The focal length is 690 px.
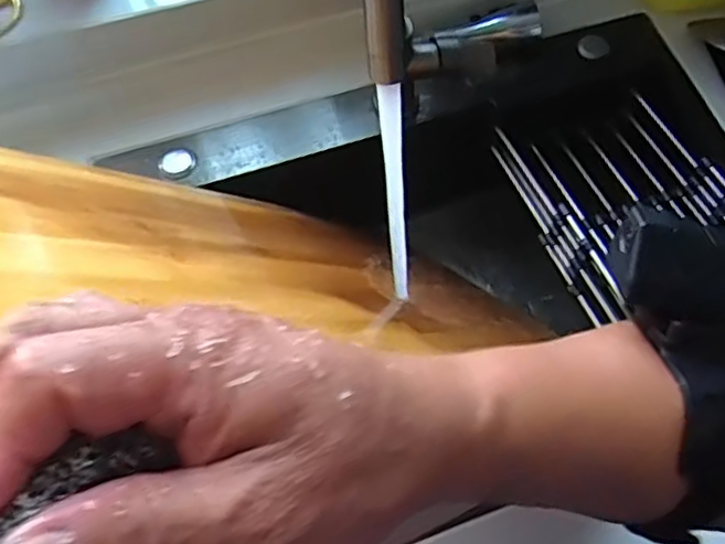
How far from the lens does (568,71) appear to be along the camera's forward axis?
2.504 feet

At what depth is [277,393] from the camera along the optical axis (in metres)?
0.185

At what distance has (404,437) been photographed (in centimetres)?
19.9

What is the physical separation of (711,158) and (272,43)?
498 mm

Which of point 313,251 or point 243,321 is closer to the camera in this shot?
point 243,321

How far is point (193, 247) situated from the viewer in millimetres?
486

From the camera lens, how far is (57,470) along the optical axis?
18.0 centimetres

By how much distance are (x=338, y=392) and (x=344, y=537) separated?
0.039 metres

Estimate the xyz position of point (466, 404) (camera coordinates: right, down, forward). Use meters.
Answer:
(0.032, 0.040, 0.214)

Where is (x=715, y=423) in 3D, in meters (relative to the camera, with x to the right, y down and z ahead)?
(0.121, 0.052, 0.230)

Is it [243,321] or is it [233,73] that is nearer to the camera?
[243,321]

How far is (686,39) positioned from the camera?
715mm

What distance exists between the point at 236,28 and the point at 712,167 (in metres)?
0.541

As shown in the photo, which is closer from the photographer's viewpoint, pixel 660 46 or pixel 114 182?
pixel 114 182

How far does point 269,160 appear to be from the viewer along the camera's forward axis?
0.729 m

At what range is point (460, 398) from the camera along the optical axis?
215 mm

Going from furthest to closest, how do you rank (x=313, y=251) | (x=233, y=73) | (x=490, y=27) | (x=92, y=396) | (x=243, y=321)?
(x=233, y=73) > (x=490, y=27) > (x=313, y=251) > (x=243, y=321) > (x=92, y=396)

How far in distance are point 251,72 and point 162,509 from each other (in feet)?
2.249

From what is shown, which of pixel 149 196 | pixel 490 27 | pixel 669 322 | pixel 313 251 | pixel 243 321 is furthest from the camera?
pixel 490 27

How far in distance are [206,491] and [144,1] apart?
66.6 centimetres

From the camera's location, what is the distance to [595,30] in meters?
0.746

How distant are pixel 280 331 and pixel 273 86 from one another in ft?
2.130

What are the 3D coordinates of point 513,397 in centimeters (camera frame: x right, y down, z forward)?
(4.8, 3.9, 22.0)
